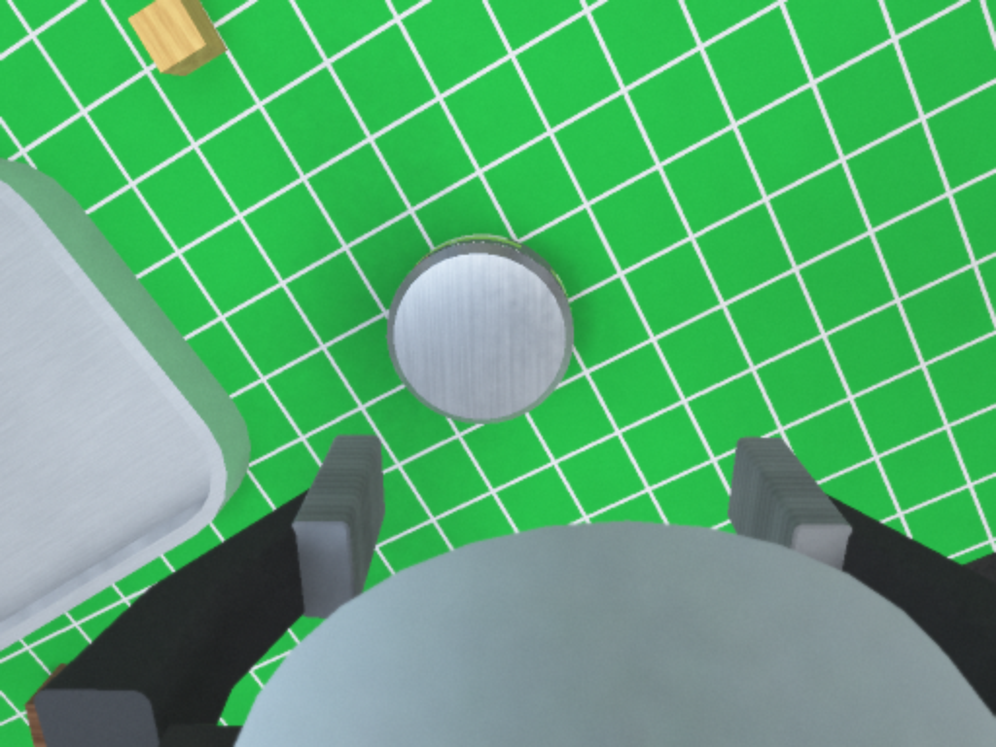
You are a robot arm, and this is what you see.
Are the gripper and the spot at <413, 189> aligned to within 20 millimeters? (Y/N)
N

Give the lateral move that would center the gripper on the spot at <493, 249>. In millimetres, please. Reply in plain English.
Close to 16 millimeters to the left.

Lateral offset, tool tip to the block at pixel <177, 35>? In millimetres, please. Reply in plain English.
My estimate is 146 millimeters to the left.

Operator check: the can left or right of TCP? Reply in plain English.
I'd say left.

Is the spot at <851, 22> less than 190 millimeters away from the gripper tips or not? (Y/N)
N

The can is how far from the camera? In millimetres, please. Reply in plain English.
It's 332 millimeters away.

